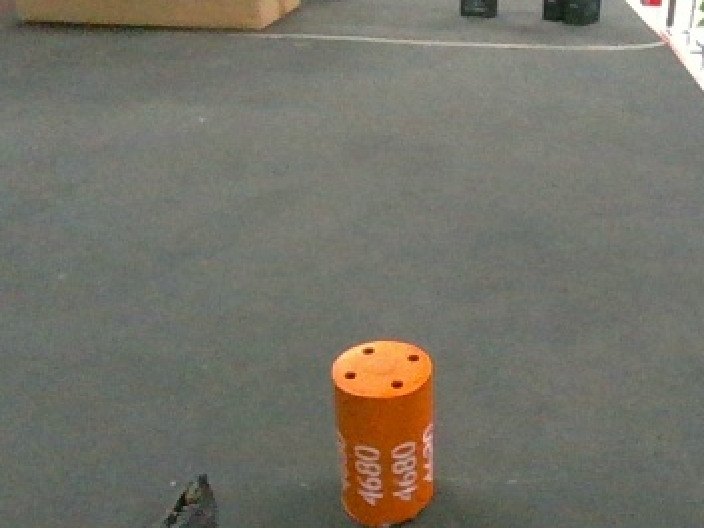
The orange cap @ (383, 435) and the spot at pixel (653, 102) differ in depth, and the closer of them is the orange cap @ (383, 435).
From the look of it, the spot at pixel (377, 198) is 76.5 cm from the camera.
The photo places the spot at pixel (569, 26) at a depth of 150.9 cm.
